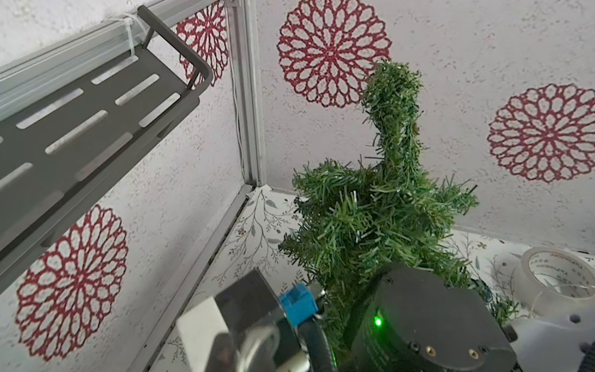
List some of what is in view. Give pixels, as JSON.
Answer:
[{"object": "wire", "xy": [252, 343]}]

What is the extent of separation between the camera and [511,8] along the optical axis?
57.6 centimetres

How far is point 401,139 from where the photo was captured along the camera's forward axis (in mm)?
345

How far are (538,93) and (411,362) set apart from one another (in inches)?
23.69

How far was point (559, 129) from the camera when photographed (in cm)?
66.5

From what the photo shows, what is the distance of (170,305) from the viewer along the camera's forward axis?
598mm

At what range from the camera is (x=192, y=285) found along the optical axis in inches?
24.69

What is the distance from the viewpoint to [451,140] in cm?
72.4

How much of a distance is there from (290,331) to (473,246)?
64.1cm

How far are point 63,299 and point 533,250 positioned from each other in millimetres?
662

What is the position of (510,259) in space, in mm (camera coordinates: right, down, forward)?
(346, 107, 704)

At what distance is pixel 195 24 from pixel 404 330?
506 millimetres

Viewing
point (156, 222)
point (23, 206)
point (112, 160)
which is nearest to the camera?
point (23, 206)

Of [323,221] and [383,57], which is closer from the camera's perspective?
[323,221]

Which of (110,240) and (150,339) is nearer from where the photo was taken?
(110,240)

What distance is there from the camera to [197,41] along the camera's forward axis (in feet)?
1.825

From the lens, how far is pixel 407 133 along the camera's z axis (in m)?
0.344

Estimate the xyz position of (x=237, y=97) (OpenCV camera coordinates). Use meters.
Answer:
(-0.124, -0.166, 0.737)
